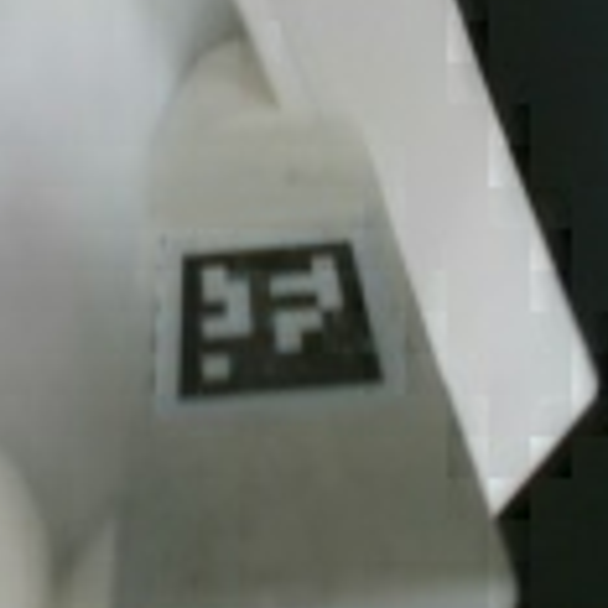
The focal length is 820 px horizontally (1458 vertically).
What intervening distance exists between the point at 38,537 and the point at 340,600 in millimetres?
104

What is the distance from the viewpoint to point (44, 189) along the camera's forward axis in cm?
14.2

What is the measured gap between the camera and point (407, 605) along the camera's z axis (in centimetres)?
6.5

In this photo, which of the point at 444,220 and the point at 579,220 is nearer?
the point at 444,220

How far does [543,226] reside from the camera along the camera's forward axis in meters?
0.158

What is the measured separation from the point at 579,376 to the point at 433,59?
0.038 meters

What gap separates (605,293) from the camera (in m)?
0.163

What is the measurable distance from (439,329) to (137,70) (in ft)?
0.185

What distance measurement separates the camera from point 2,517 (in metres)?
0.145

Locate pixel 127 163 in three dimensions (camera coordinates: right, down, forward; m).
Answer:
(-0.031, -0.014, 0.143)

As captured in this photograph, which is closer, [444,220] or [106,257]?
[444,220]

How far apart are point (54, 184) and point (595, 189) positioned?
99 millimetres

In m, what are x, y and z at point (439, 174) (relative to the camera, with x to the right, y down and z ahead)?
(0.020, -0.011, 0.122)

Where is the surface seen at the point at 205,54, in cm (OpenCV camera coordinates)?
(-1.7, -2.4, 14.0)

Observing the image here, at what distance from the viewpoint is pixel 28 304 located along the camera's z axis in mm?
147

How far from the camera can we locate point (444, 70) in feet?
0.390

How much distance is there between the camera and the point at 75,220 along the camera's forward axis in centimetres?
14.4

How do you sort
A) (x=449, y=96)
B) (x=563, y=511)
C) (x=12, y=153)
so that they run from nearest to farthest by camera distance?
(x=449, y=96), (x=12, y=153), (x=563, y=511)

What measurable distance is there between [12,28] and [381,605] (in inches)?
3.86

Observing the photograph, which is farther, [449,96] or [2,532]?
[2,532]

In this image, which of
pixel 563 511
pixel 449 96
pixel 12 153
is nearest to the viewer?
pixel 449 96

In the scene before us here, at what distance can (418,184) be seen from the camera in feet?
0.402
